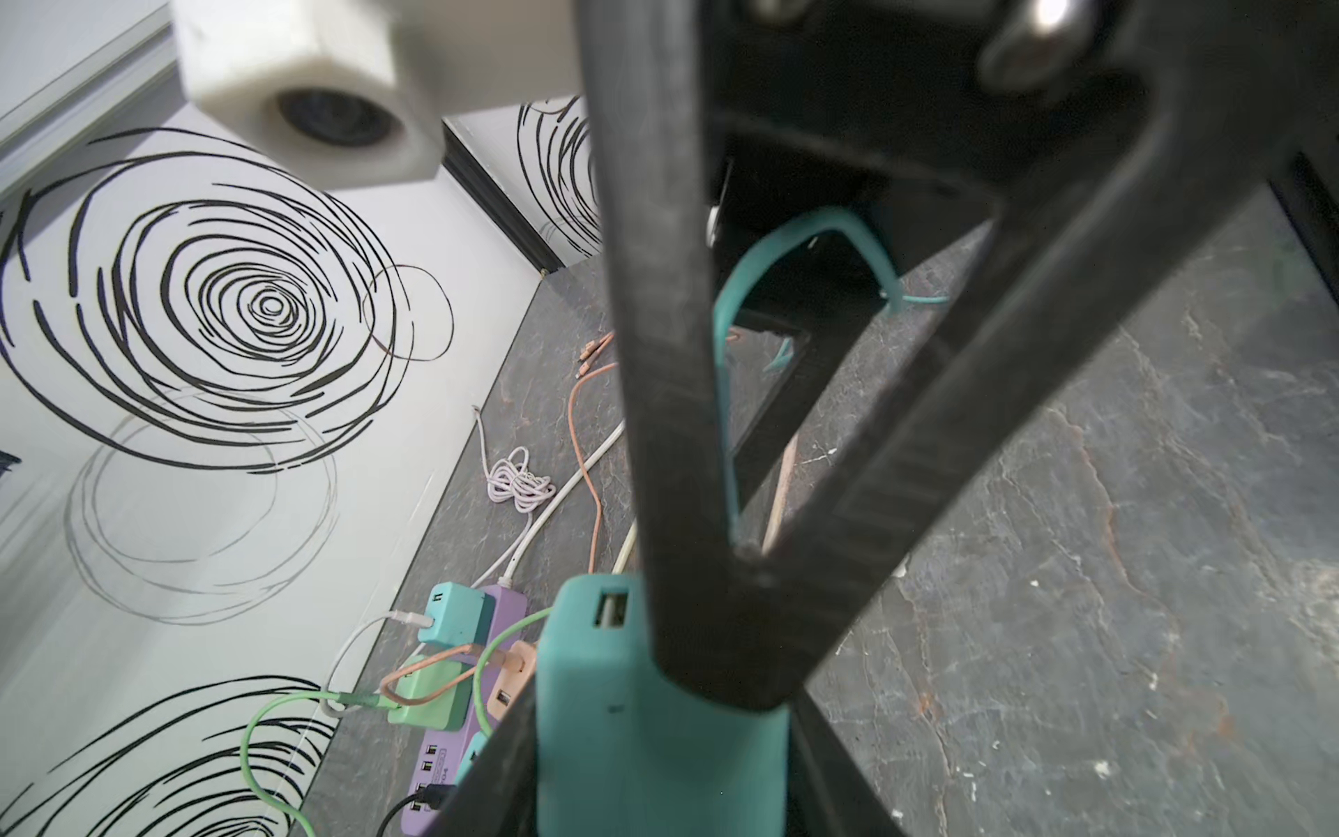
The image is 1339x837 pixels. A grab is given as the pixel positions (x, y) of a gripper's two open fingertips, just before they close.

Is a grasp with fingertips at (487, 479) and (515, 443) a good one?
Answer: No

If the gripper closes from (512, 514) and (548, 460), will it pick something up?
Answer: Yes

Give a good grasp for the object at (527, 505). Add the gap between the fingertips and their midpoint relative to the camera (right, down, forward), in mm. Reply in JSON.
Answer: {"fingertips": [[508, 507], [538, 467]], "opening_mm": 49, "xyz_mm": [-148, 61, 490]}

